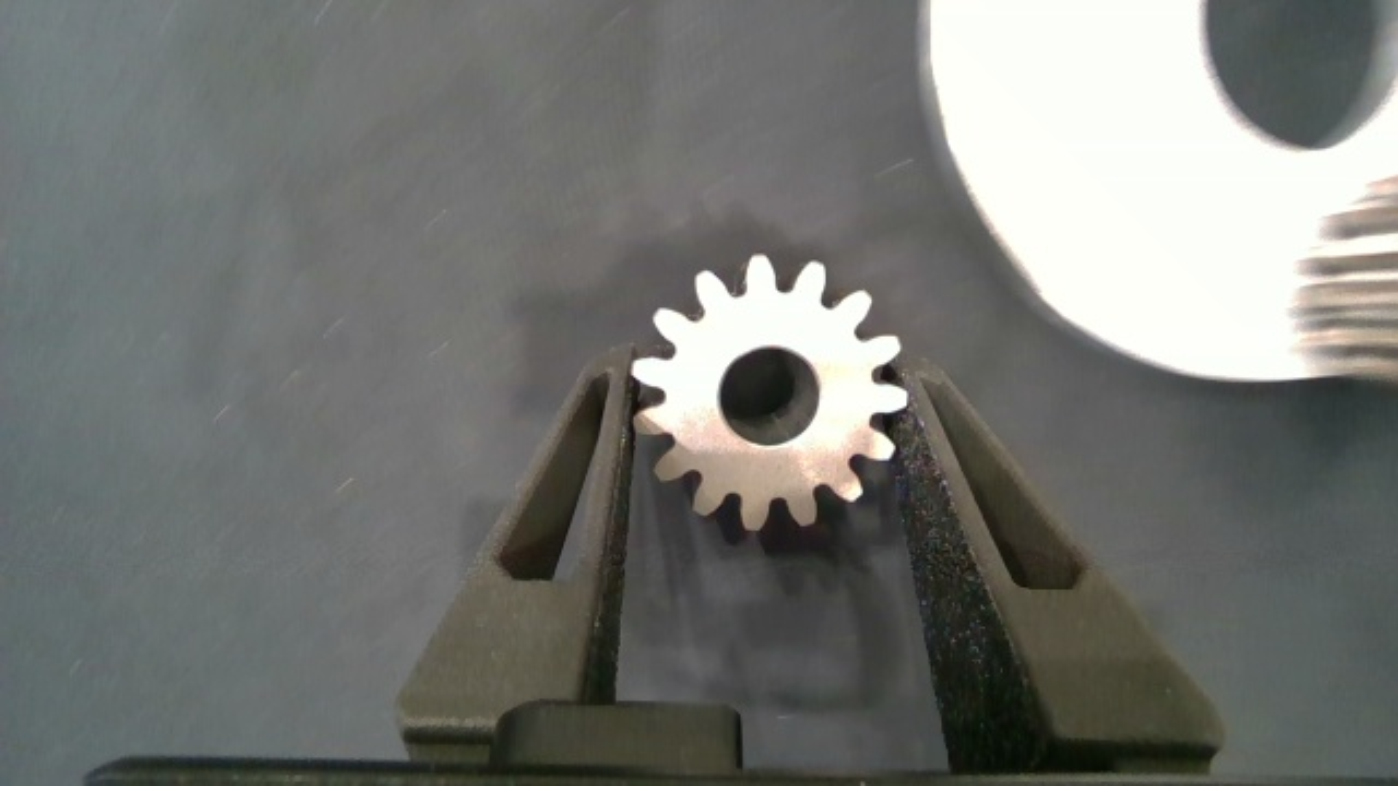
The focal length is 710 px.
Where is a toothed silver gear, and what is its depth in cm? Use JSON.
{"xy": [769, 317], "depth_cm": 11.2}
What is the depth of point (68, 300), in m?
0.127
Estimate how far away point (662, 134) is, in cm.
12.9
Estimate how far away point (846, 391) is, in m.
0.113
